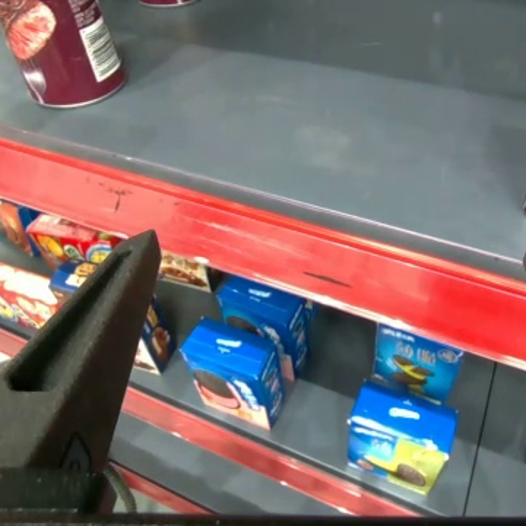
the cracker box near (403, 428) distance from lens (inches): 18.1
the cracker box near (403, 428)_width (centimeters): 9.6
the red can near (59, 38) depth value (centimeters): 29.1
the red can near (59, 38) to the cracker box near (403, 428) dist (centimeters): 42.1
